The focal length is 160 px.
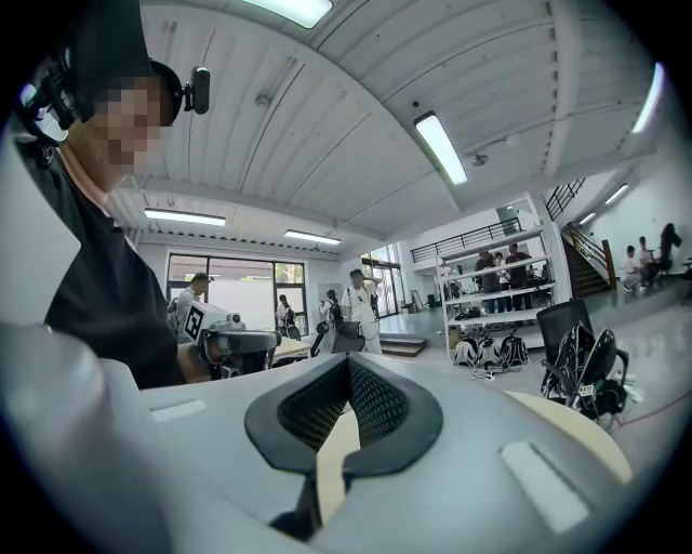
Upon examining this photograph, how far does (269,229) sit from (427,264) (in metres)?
5.131

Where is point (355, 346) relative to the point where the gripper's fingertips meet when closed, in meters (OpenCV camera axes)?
(0.089, 0.648, 1.415)

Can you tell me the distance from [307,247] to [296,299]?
5.157 feet

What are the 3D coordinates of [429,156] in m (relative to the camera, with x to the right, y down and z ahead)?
(0.984, -1.412, 1.564)

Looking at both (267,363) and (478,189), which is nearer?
(267,363)

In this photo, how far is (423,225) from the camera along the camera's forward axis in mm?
3487

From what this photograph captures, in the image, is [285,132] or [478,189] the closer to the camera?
[285,132]

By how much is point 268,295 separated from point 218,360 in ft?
14.621

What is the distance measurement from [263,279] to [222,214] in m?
2.177

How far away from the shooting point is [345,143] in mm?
1497

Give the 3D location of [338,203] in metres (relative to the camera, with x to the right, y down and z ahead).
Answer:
(-0.137, -1.240, 2.702)

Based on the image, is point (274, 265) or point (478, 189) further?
point (274, 265)

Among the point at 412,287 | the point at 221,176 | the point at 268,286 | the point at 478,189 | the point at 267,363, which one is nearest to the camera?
the point at 267,363

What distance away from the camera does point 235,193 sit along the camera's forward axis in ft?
6.324

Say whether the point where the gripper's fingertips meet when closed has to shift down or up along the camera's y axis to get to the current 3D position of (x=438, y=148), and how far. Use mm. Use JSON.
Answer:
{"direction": "up", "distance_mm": 1249}

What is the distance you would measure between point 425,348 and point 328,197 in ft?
11.748

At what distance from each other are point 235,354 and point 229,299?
4.319 metres

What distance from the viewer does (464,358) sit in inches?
79.40

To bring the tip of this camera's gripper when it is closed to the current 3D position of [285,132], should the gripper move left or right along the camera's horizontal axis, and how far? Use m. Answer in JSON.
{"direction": "left", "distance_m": 0.594}

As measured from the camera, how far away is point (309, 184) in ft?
6.902

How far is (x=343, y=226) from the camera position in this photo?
10.709ft

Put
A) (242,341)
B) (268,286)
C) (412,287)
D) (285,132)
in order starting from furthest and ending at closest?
(412,287)
(268,286)
(285,132)
(242,341)

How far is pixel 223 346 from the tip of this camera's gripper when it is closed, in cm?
24.1

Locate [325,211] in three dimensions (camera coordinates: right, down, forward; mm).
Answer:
(-386, -1181, 2897)

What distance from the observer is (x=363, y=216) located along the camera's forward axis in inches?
127.13

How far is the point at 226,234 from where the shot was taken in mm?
3082

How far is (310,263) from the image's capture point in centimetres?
484.8
